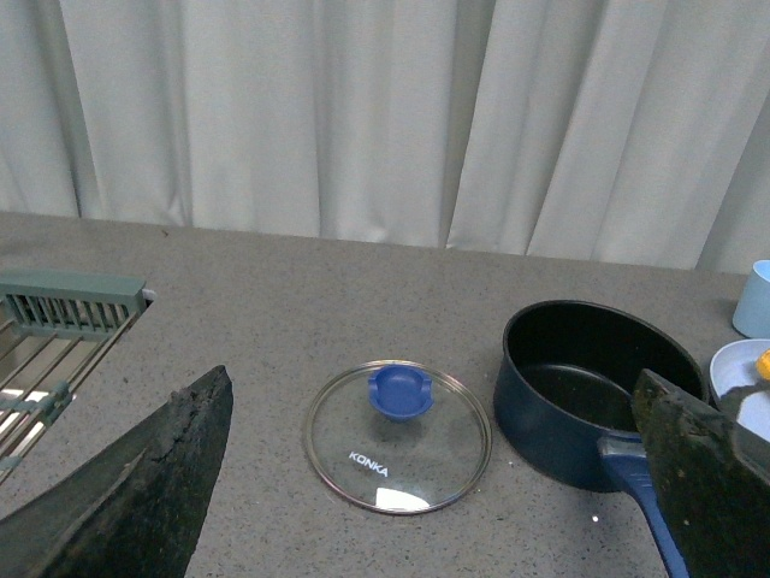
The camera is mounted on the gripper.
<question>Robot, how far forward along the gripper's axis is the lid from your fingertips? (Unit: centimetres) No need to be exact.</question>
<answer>23</answer>
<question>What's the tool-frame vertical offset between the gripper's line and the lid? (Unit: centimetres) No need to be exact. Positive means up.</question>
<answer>-26</answer>
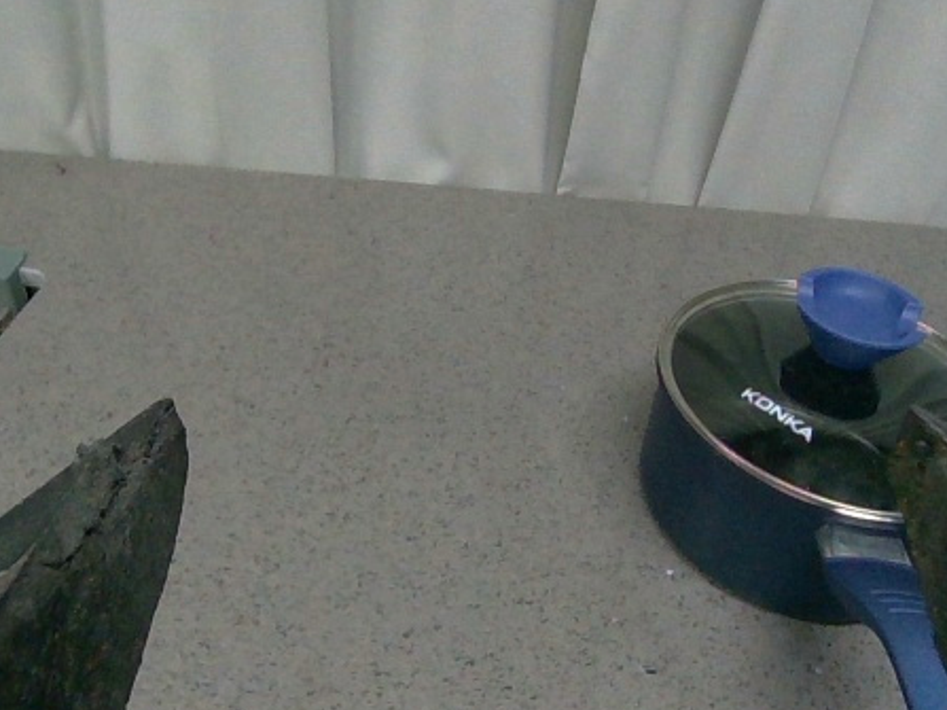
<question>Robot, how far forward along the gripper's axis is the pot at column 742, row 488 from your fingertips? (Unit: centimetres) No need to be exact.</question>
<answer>20</answer>
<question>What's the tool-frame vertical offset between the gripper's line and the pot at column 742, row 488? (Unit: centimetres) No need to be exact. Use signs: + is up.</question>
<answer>-20</answer>
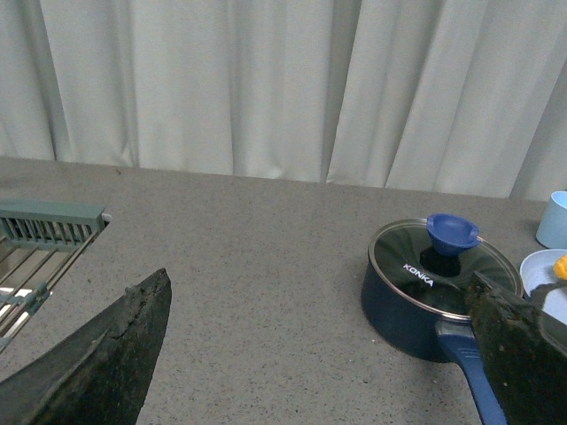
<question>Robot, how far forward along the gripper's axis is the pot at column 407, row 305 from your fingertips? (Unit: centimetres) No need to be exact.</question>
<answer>19</answer>
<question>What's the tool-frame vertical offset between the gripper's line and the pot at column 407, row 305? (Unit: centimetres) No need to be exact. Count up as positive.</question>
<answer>-20</answer>
